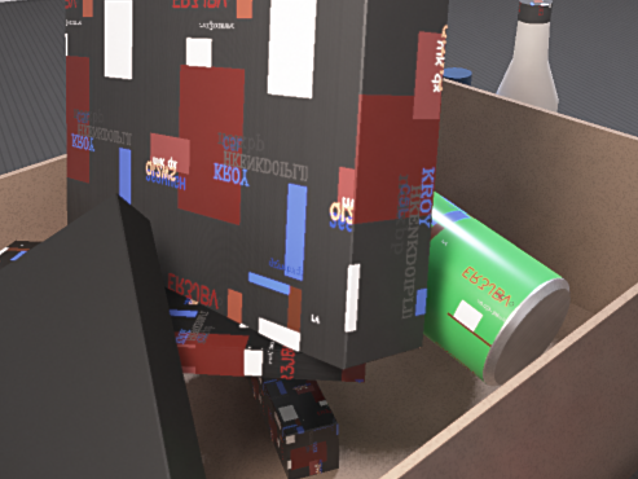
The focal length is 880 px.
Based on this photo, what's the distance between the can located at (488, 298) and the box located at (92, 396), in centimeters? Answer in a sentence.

They're about 21.0 cm apart.

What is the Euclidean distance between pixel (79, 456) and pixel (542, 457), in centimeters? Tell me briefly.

24.1 cm or so.

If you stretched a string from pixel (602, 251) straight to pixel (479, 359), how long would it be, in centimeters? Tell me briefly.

Roughly 29.5 cm in a straight line.

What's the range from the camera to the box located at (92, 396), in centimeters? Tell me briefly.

39.4 cm, roughly.

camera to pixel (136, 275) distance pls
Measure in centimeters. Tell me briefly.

Roughly 42.9 cm.

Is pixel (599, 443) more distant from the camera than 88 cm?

No.

